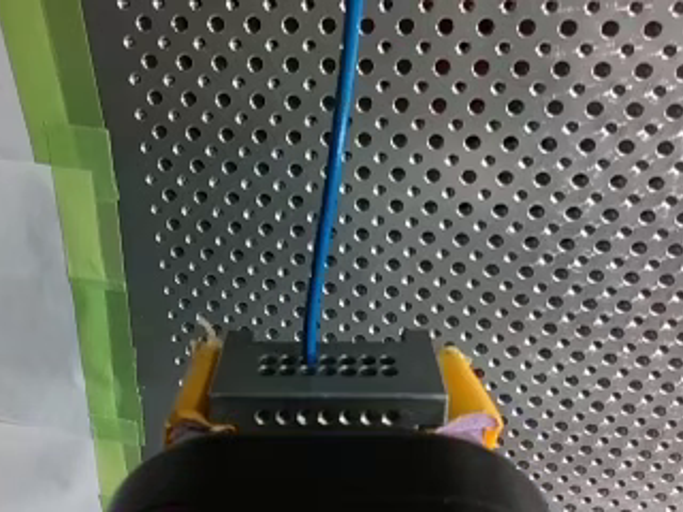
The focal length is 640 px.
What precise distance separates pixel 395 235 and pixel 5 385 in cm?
34.0

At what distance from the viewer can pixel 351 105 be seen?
1.176 ft

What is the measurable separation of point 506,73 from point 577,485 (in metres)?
0.309

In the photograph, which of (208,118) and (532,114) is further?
(208,118)

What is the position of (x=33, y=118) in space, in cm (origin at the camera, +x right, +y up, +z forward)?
(-18.5, 8.3, 38.3)

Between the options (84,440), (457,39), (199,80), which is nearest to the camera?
(457,39)

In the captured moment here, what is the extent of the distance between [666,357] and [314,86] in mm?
277

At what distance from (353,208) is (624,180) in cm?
15.2

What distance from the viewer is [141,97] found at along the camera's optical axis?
1.209ft

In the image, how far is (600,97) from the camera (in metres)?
0.343

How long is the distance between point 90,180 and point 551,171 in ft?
0.904

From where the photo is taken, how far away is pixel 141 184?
39.6cm

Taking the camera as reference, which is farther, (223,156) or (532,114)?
(223,156)

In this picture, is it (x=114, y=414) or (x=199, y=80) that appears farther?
(x=114, y=414)

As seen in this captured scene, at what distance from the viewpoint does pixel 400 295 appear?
16.29 inches

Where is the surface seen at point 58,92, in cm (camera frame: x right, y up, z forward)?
(-16.5, 9.5, 37.3)

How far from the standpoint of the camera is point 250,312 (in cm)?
43.2

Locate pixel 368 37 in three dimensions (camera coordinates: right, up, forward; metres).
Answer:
(0.014, 0.114, 0.341)

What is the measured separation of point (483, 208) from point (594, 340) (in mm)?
118

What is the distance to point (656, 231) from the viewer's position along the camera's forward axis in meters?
0.375

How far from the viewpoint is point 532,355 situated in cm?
42.5

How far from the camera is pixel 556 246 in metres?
0.386

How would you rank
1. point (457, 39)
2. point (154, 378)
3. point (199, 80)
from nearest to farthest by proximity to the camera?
point (457, 39), point (199, 80), point (154, 378)
